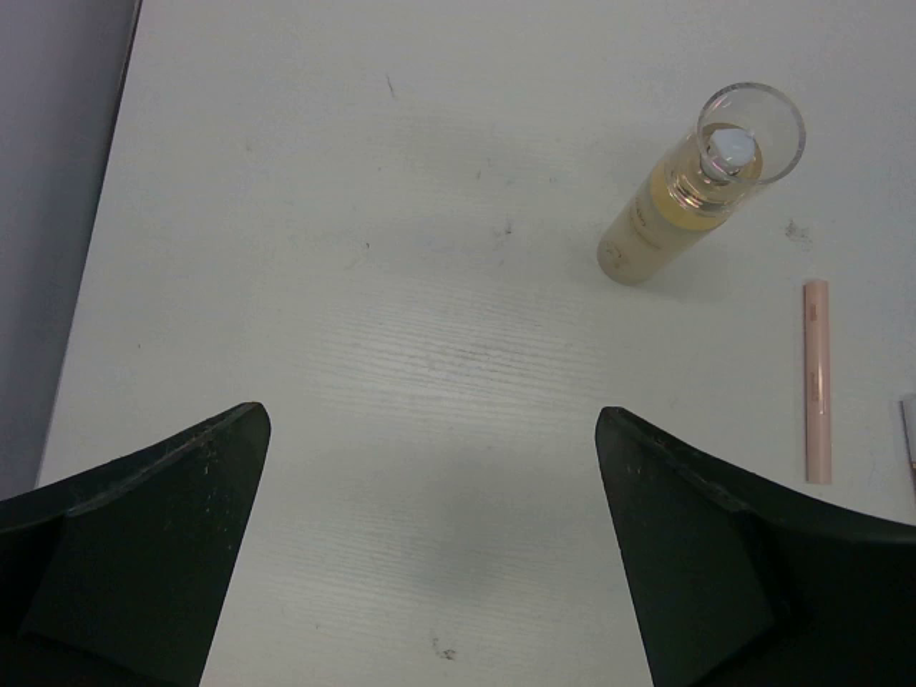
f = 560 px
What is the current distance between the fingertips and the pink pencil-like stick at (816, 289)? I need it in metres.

0.326 m from the fingertips.

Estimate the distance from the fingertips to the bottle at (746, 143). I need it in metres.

The bottle at (746, 143) is 0.169 m away.

